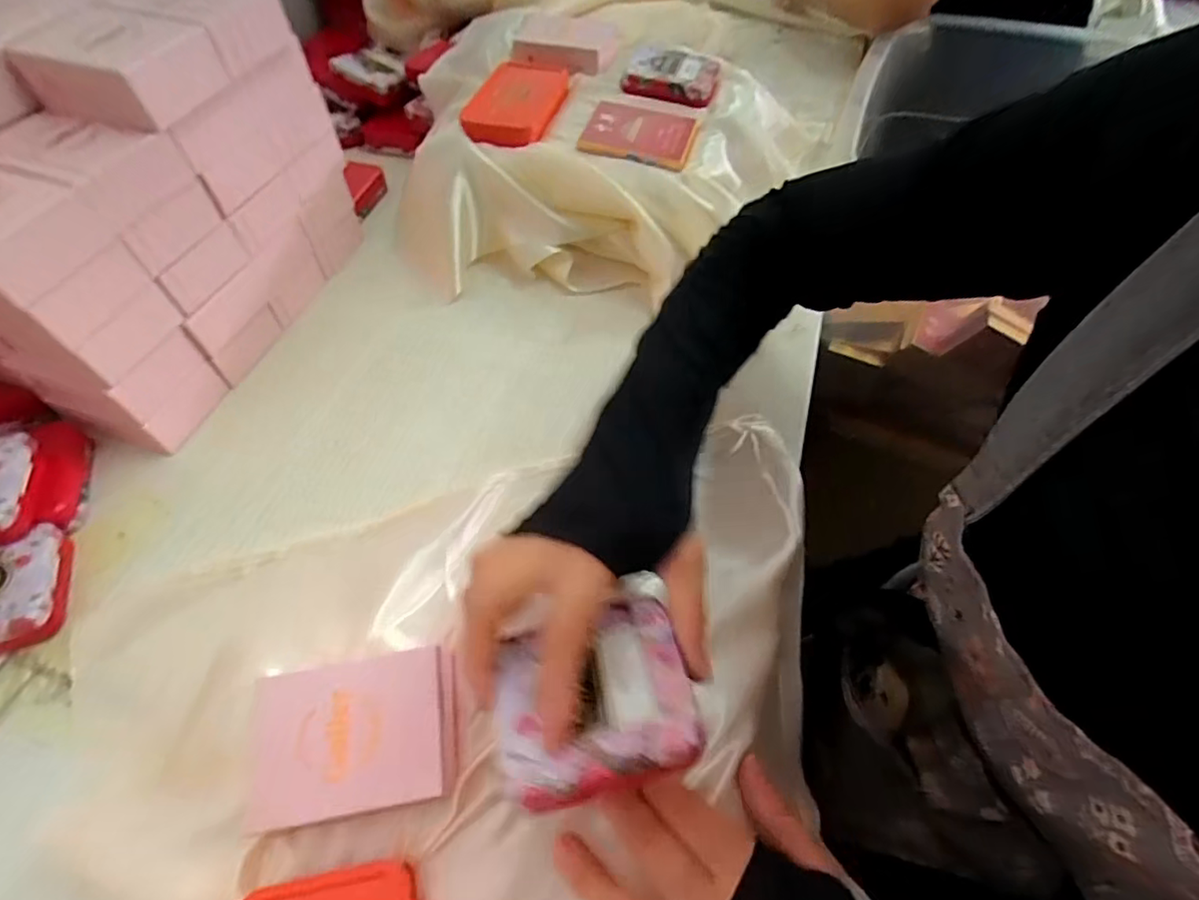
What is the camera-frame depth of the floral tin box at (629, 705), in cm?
24.7
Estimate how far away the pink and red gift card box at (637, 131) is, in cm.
51.4
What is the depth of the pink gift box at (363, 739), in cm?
27.6
